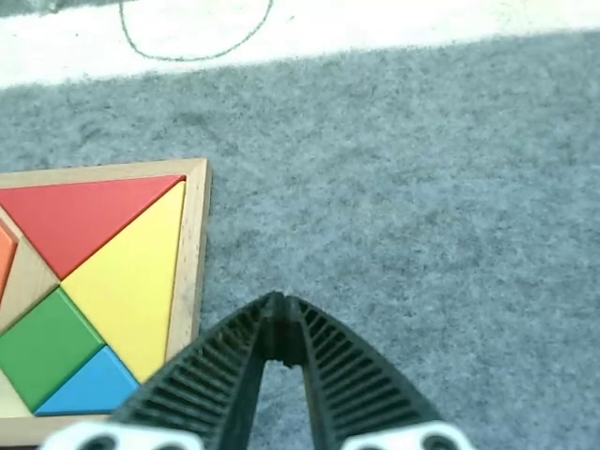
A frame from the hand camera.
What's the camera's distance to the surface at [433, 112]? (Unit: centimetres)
20.9
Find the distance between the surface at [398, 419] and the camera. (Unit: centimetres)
8.2
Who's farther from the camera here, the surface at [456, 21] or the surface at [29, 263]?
surface at [456, 21]
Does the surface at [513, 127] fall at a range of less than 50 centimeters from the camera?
Yes.
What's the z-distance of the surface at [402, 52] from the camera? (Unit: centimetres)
22.9
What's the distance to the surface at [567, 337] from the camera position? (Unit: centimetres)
15.8
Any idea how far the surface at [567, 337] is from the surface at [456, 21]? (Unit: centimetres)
17.4
